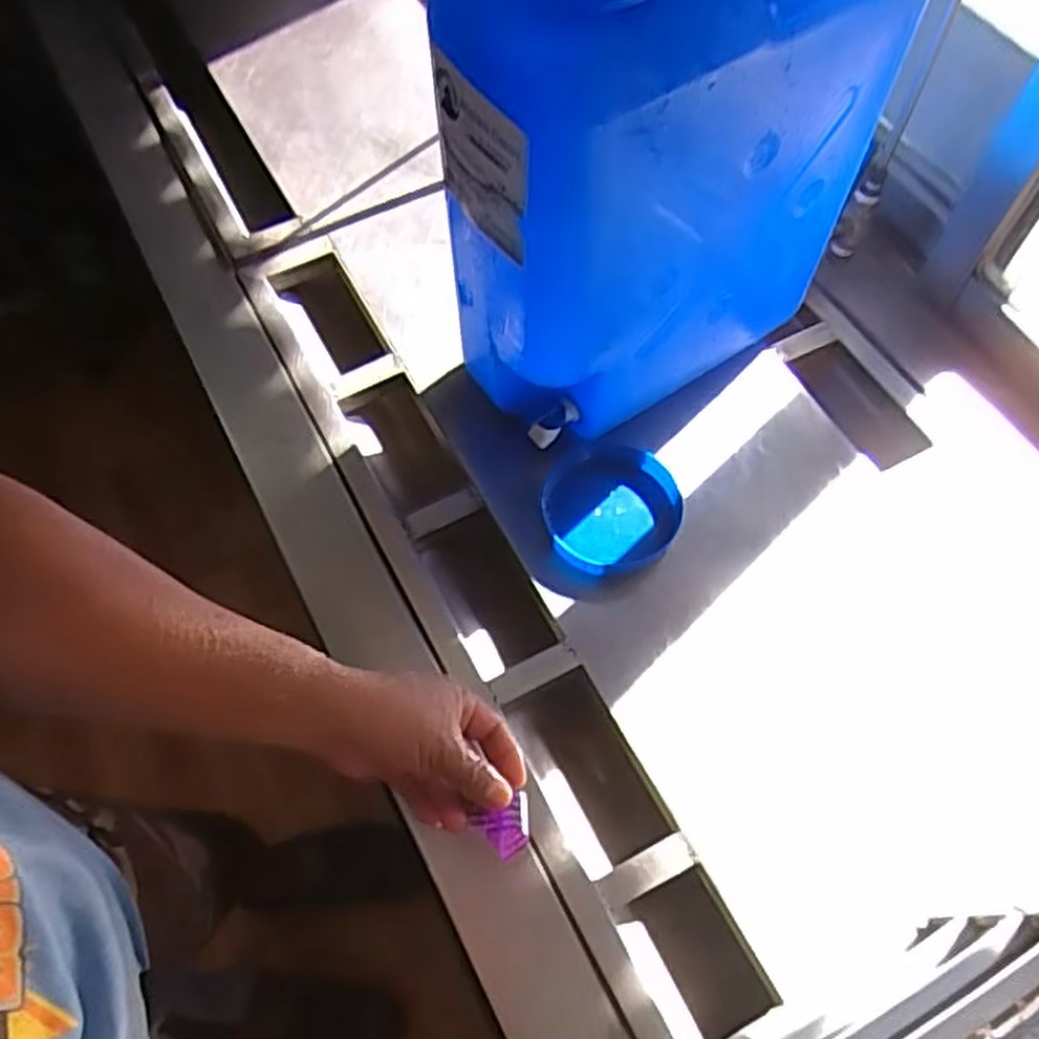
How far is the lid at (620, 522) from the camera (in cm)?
75.1
